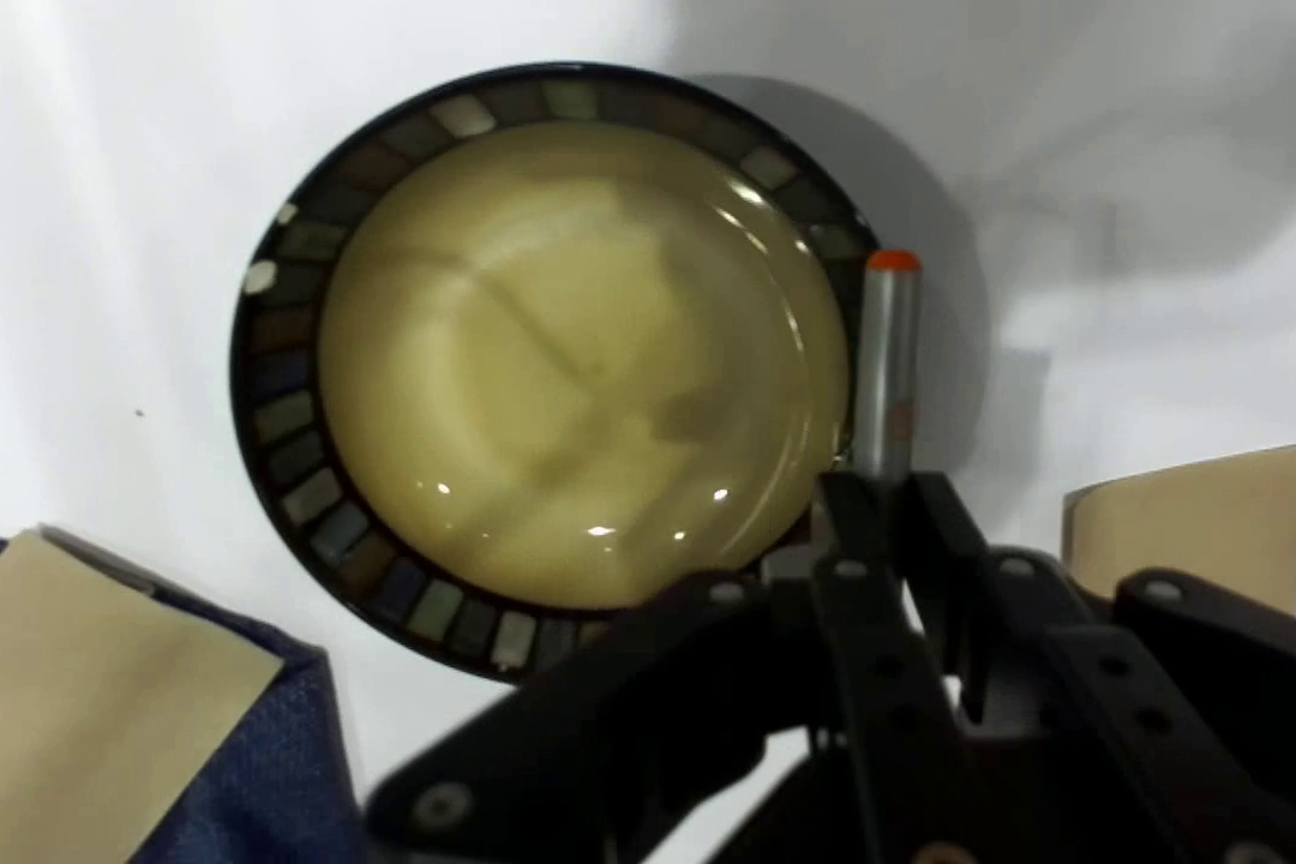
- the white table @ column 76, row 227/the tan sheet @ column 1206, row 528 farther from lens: tan sheet
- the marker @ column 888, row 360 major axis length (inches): 1.6
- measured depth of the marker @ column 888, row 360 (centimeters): 15.9
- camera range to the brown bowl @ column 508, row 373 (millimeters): 303
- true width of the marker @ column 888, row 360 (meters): 0.011
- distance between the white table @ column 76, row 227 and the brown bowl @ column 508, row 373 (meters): 0.140
